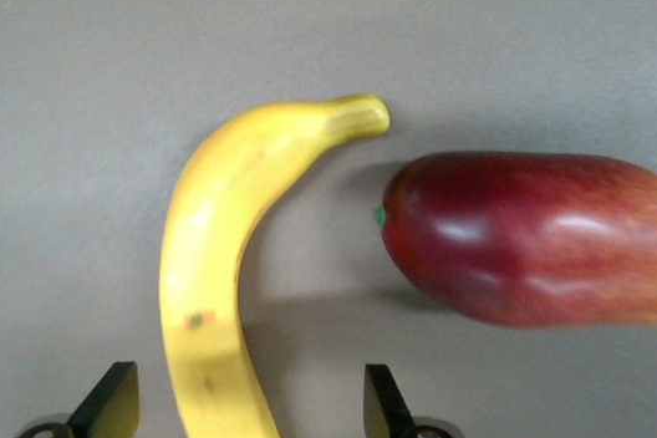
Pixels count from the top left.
Before approaching the banana at column 208, row 310, how far must I move horizontally and vertically to be lined up?
Answer: left by 18mm and up by 23mm
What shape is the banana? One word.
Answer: Curved
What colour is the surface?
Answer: Plain grey
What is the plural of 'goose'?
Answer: Geese
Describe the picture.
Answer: A yellow banana and a shiny red mango-like fruit lie on a grey surface, with two gripper fingertips visible at the bottom edge.
Looking down the gripper's axis, how far ahead of the tips is the banana at column 208, row 310?
Answer: approx. 26mm
